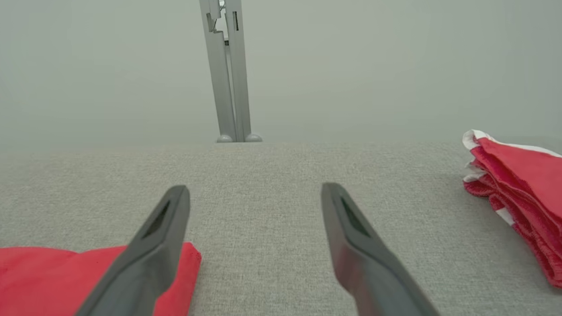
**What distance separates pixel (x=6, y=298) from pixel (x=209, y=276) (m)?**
0.139 meters

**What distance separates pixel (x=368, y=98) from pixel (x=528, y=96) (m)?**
0.311 meters

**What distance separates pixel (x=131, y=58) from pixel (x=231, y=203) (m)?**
0.527 meters

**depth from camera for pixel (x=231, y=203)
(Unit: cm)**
32.4 centimeters

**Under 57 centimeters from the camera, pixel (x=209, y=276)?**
yes

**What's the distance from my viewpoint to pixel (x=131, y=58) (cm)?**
69.1 centimeters

